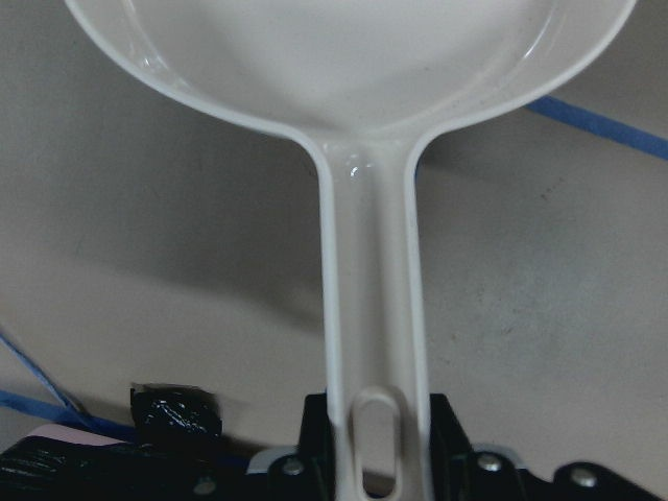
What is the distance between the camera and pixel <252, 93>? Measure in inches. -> 8.0
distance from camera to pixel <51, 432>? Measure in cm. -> 25.4
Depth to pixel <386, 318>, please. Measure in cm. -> 15.4
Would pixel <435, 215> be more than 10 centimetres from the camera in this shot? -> yes
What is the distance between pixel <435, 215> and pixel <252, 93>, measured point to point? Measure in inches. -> 4.5
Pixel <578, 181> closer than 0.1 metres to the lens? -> no
